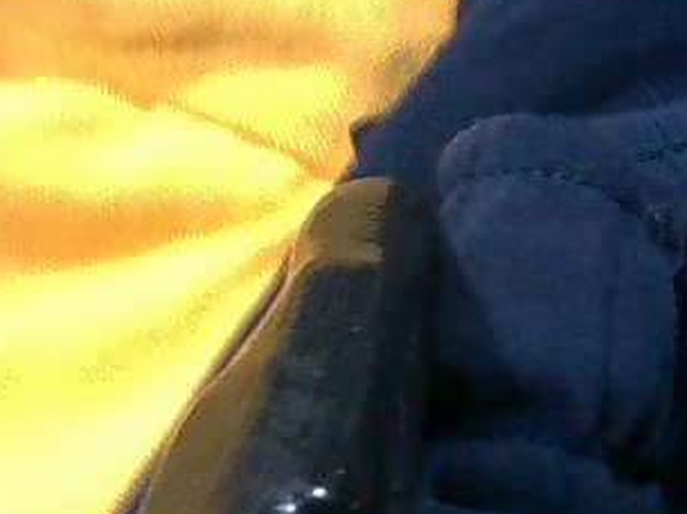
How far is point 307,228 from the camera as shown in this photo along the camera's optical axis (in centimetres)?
9.4

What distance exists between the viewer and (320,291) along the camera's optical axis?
0.074 meters

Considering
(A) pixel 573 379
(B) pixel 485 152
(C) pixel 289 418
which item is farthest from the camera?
(B) pixel 485 152

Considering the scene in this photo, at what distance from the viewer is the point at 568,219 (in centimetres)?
9.6

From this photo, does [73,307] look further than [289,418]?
Yes

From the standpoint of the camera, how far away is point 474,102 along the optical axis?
0.418 ft

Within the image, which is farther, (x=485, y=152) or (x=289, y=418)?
(x=485, y=152)

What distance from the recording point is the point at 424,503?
8.4cm

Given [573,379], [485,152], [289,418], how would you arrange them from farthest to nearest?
[485,152]
[573,379]
[289,418]

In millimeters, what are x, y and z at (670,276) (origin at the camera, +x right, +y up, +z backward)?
(34, -2, -93)

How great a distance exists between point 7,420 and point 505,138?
7.0 centimetres

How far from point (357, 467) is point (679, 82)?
0.083 metres

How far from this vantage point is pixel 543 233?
0.311 ft

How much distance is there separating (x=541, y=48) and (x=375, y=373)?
7.6 centimetres

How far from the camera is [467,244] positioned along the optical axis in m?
0.095

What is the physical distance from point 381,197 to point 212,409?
0.035 m

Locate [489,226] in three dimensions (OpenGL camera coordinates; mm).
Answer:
(16, 3, -97)

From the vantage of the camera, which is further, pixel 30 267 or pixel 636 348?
pixel 30 267

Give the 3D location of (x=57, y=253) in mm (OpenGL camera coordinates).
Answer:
(-38, 1, -130)

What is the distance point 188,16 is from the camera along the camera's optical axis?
0.133m

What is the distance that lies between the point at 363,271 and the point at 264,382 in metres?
0.015

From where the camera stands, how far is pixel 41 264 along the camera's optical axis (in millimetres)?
130
